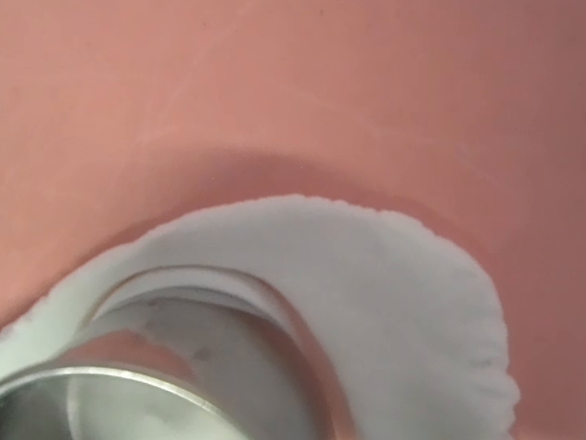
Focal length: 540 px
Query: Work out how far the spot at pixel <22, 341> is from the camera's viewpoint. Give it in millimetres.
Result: 129 millimetres
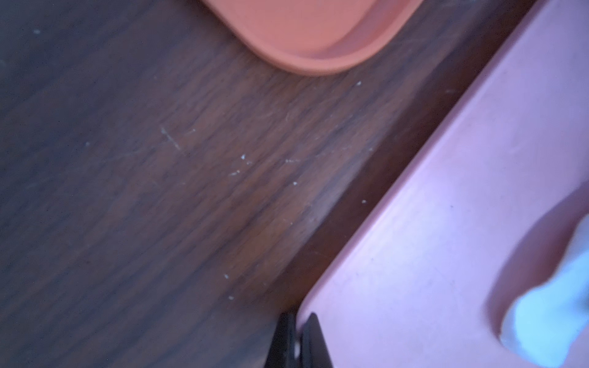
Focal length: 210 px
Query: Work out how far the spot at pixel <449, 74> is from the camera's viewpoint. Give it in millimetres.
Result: 84 millimetres
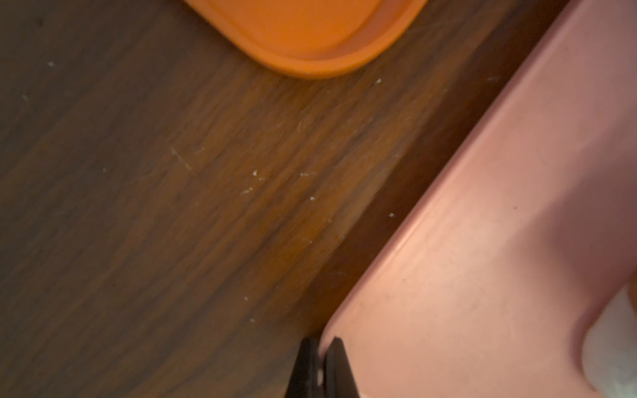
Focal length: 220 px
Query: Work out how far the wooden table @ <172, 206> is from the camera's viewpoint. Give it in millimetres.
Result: 79 millimetres
